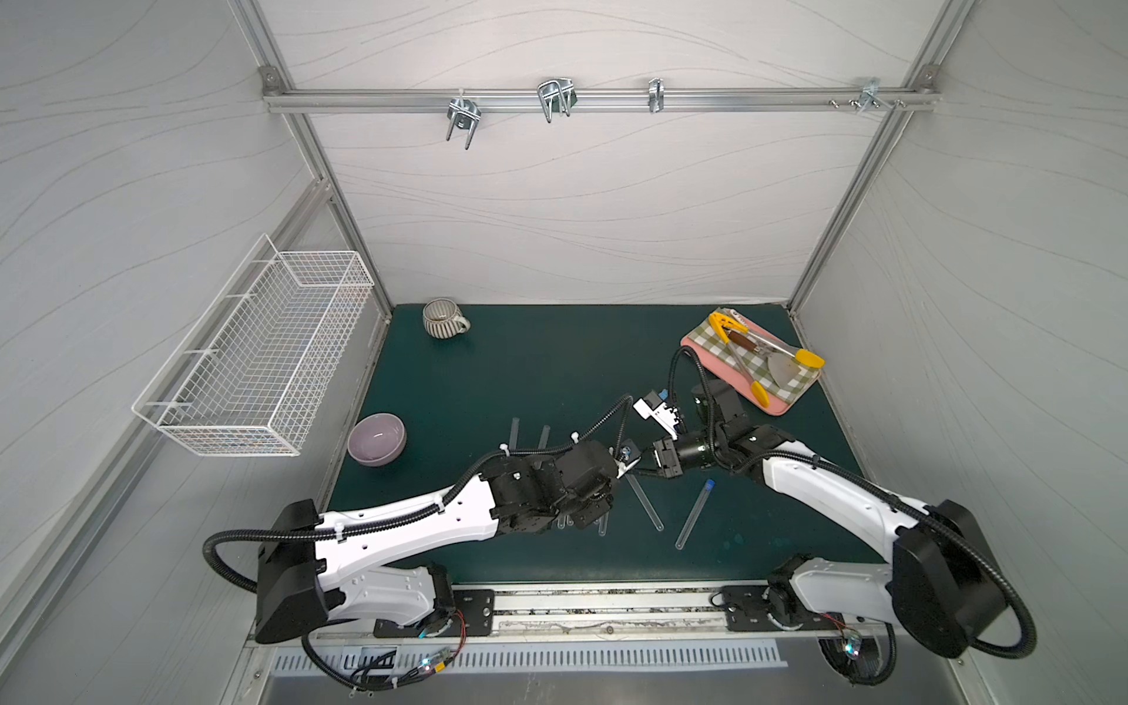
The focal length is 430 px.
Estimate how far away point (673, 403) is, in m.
0.74
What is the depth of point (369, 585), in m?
0.52
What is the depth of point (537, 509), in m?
0.51
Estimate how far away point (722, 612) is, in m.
0.76
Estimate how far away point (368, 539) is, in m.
0.43
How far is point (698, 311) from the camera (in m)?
1.19
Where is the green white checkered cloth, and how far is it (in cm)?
(772, 368), 107.6 cm
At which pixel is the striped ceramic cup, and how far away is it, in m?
(443, 320), 1.106 m
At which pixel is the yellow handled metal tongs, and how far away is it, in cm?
(725, 325), 116.4 cm
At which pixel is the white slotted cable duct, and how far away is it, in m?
(761, 653), 0.717 m
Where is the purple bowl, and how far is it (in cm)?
(379, 439), 93.8 cm
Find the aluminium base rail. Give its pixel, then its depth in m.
(521, 609), 0.761 m
